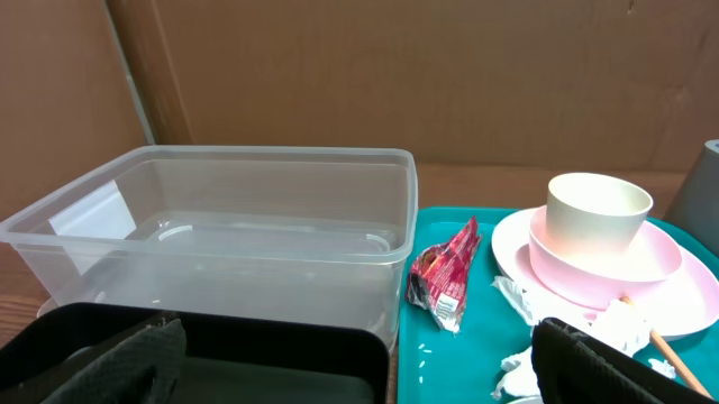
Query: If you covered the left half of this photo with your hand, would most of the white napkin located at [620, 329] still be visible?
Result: yes
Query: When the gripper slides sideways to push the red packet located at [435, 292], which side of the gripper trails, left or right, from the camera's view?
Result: left
